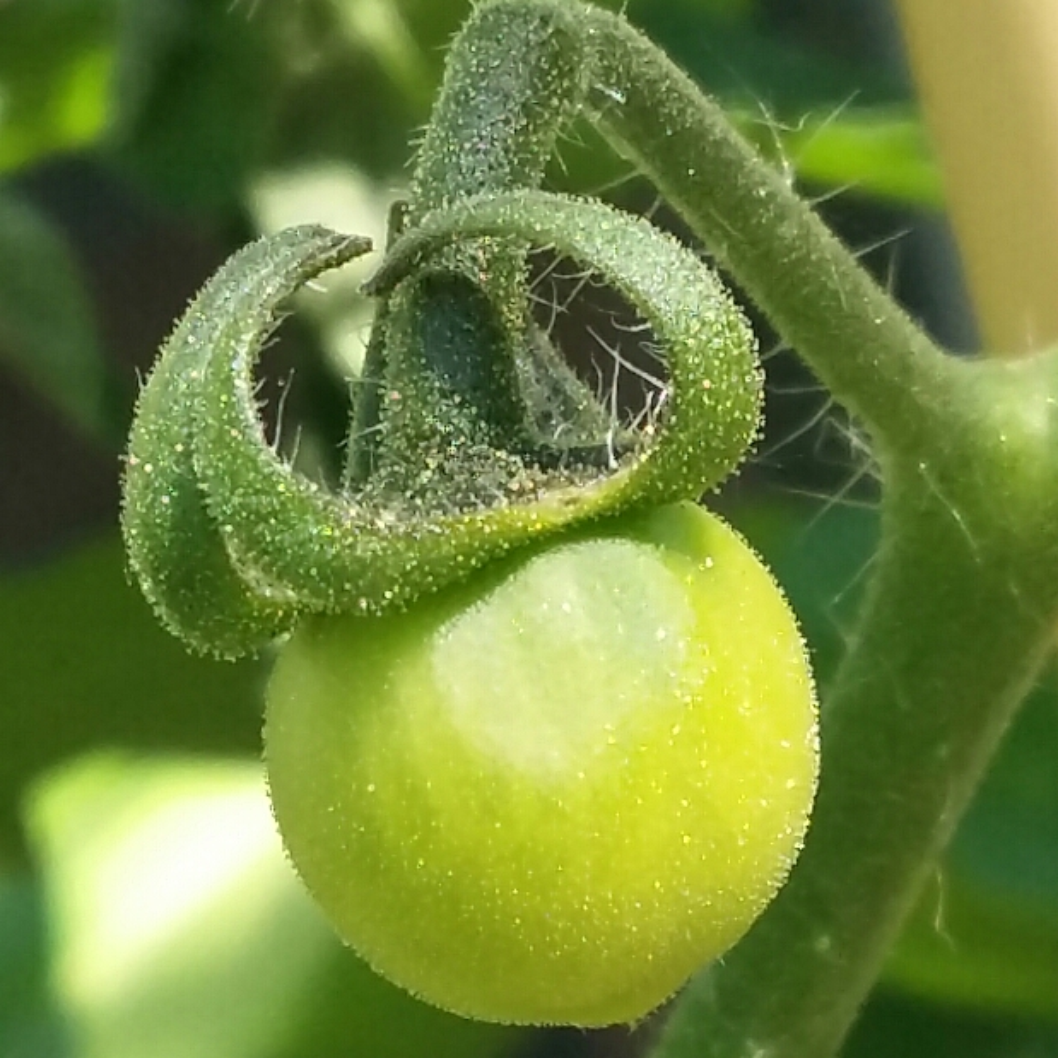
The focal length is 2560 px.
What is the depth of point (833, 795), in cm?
7.8
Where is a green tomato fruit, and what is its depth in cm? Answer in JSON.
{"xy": [552, 771], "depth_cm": 6.0}
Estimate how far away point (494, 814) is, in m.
0.060
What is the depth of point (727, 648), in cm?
6.2
